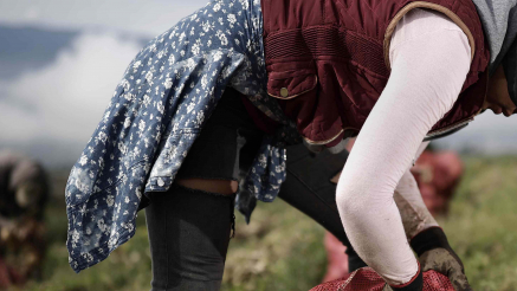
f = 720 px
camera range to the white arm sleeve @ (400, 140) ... 1080 millimeters
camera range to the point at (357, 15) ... 1177 millimeters
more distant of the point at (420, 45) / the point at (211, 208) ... the point at (211, 208)
